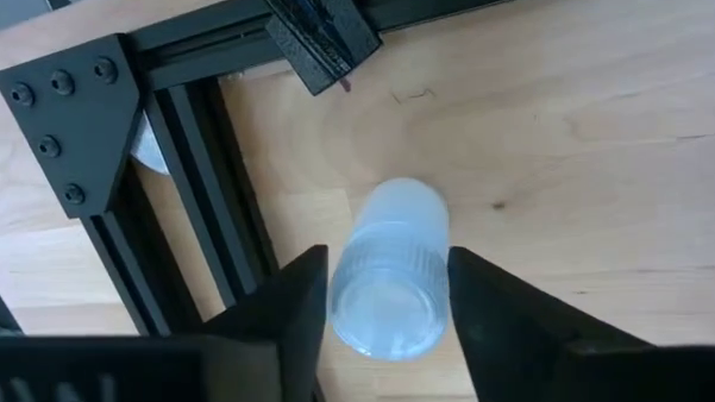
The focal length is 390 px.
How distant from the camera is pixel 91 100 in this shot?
0.446 feet

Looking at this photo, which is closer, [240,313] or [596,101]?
[240,313]

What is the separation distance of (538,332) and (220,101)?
13.2 cm

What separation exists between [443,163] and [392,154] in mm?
19

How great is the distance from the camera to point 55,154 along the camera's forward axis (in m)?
0.15

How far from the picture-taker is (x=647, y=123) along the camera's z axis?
117 mm

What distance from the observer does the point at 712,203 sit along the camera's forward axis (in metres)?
0.12

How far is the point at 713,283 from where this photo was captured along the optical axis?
0.13 metres

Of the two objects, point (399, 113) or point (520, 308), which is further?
point (399, 113)

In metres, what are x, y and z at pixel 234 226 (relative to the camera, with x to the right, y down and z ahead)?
(-0.049, 0.010, 0.155)

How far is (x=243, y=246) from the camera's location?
0.16m

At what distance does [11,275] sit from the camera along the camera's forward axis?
226 mm

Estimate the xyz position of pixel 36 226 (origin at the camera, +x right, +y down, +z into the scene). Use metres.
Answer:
(-0.172, 0.014, 0.203)

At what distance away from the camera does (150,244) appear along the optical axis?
180mm

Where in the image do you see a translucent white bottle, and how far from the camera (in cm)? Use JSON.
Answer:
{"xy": [387, 274], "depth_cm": 9.0}

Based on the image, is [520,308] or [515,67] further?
[515,67]

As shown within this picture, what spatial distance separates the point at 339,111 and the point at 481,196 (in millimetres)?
60

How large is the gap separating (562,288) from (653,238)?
0.04 meters
